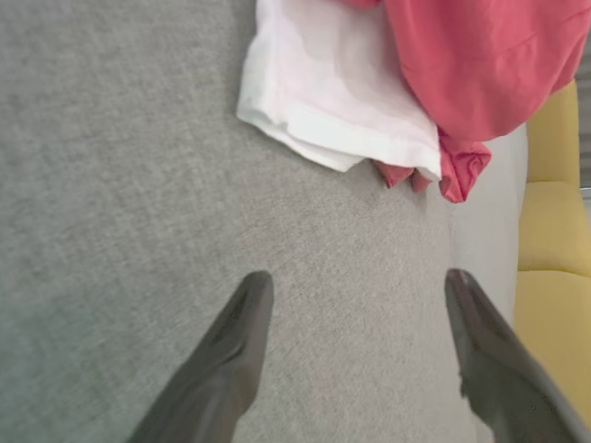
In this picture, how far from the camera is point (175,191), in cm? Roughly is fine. Around 13cm
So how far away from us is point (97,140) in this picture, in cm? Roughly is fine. Around 11cm
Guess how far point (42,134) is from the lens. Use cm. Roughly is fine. Around 10cm
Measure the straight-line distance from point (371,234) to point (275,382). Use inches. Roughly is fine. Around 4in
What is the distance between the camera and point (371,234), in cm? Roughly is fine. Around 22cm
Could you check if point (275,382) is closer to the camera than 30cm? Yes
